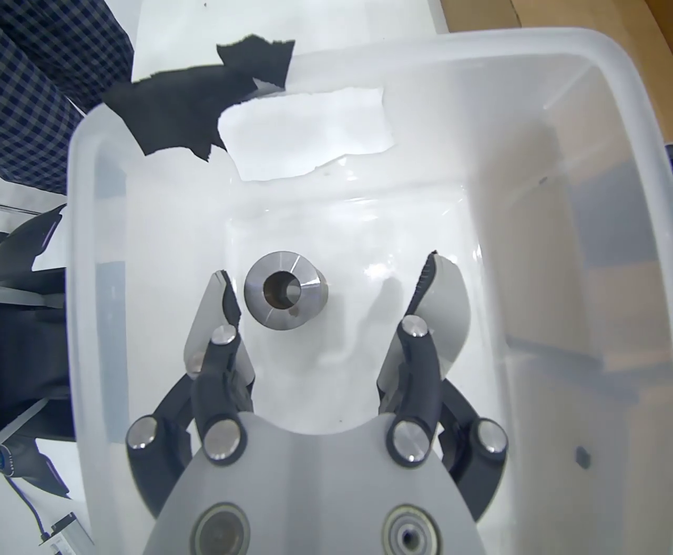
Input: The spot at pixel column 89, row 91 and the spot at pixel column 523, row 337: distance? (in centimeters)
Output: 78.9
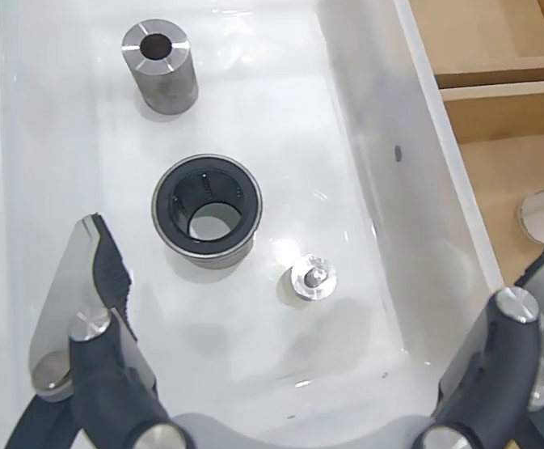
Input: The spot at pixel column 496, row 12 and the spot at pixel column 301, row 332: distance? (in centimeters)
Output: 31.4
